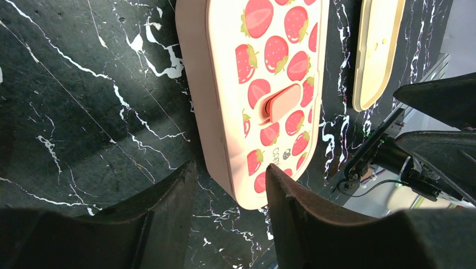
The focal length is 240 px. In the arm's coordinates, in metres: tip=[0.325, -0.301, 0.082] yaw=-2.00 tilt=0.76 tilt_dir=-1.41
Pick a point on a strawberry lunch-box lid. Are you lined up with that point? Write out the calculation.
Strawberry lunch-box lid: pixel (263, 38)
Spot straight below the gripper: (181, 129)
Offset right in the image ≈ 0.031 m
Offset up in the image ≈ 0.070 m
Image right, in the arm's axes = (cos(yaw), sin(yaw)) = (cos(-2.00), sin(-2.00)) = (-0.416, -0.909)
Image up, in the arm's axes = (-sin(yaw), cos(yaw)) = (0.909, -0.416)
Move = offset right × image right + offset up × image up = 0.031 × (-0.416, -0.909) + 0.070 × (0.909, -0.416) = (0.051, -0.057) m
Target = tip + move = (0.325, -0.301) + (0.051, -0.057) = (0.376, -0.358) m
Distance to move = √(0.051² + (-0.057)²) = 0.076 m
Lined up (within 0.02 m)? 0.076 ≥ 0.02, so no
